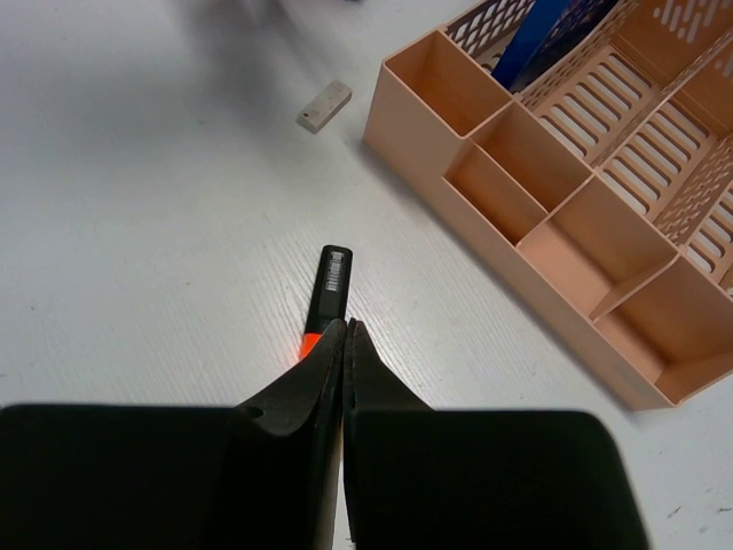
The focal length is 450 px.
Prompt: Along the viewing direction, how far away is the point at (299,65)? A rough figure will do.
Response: 42 cm

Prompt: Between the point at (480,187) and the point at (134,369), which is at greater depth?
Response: The point at (480,187)

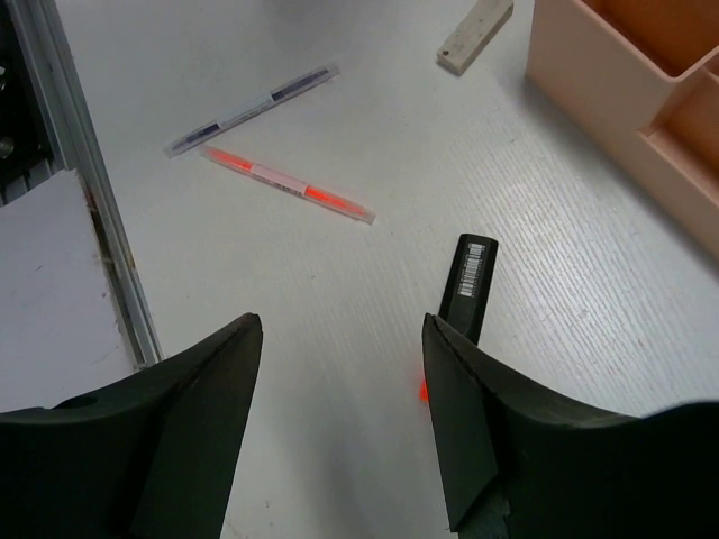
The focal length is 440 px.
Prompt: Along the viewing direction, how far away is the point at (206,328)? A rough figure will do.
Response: 33 cm

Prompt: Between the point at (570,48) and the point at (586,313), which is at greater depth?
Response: The point at (586,313)

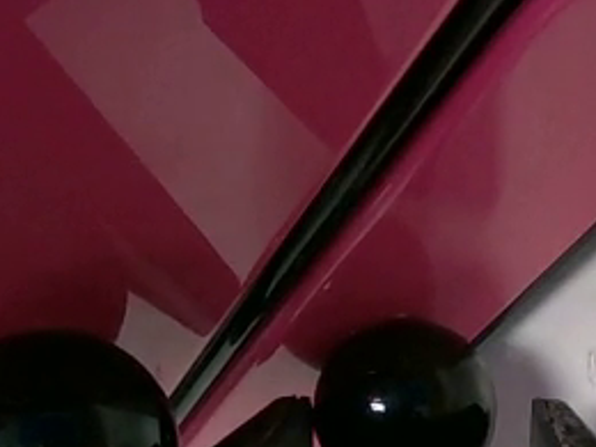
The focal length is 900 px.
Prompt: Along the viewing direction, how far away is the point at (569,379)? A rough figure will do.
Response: 16 cm

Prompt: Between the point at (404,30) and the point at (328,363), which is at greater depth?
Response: The point at (328,363)

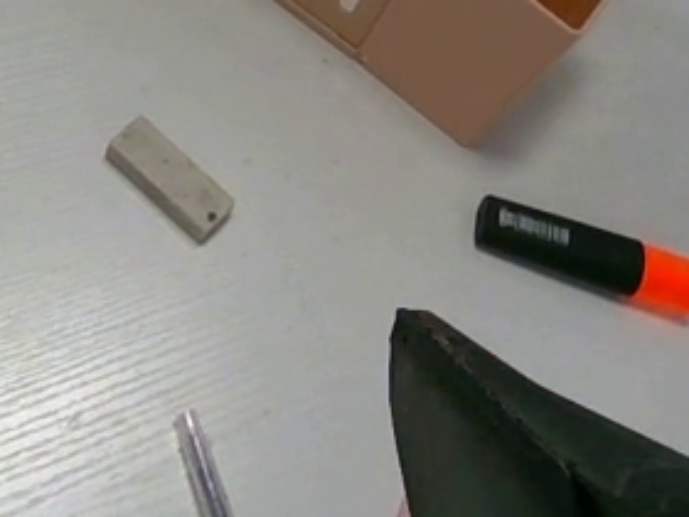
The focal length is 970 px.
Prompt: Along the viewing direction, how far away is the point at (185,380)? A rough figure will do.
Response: 36 cm

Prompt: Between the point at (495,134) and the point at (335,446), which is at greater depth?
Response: The point at (495,134)

